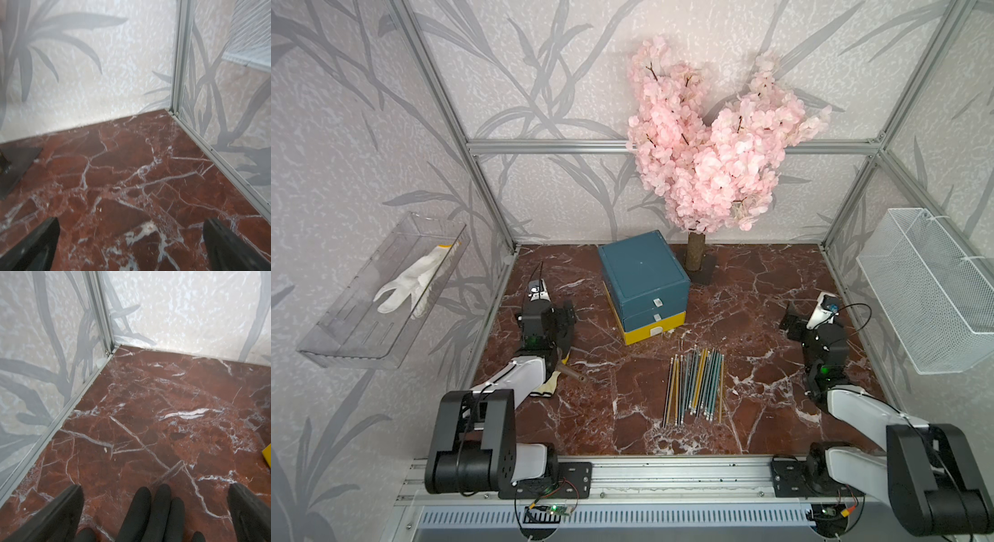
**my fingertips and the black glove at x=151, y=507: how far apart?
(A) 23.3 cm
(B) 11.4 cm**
B

